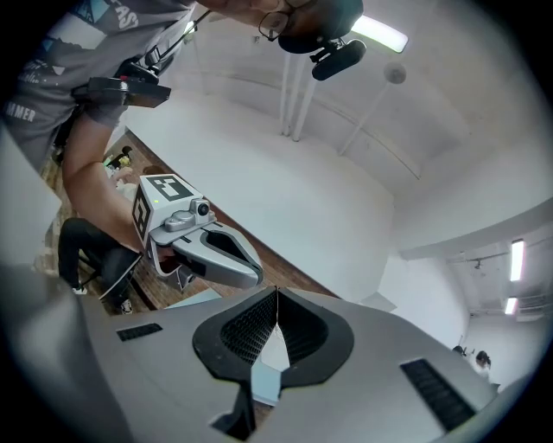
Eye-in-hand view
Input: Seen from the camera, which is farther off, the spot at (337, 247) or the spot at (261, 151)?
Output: spot at (261, 151)
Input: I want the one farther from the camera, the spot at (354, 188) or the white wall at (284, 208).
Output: spot at (354, 188)
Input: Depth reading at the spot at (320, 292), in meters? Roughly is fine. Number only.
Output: 1.2
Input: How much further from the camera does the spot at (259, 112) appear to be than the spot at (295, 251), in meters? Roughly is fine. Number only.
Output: 0.6
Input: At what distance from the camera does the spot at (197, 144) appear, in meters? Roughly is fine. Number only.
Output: 1.5
